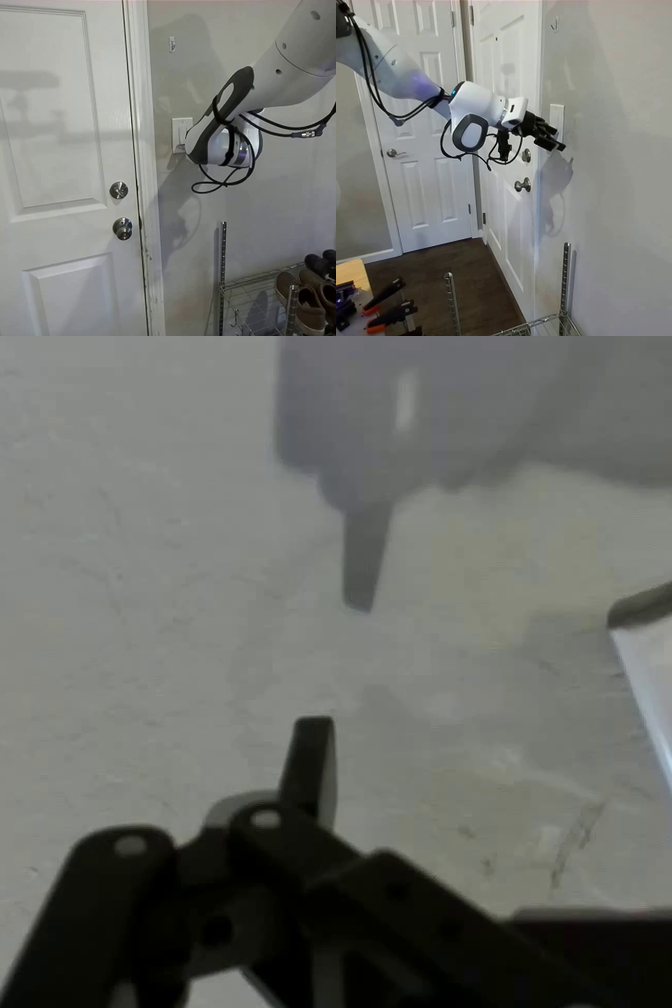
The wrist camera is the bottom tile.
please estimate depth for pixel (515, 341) ~18.2 centimetres
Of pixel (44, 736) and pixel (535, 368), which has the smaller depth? Pixel (535, 368)
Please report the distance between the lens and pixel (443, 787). ~18.5 centimetres
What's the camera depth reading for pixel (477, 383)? ~18.5 centimetres
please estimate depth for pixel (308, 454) ~19.9 centimetres
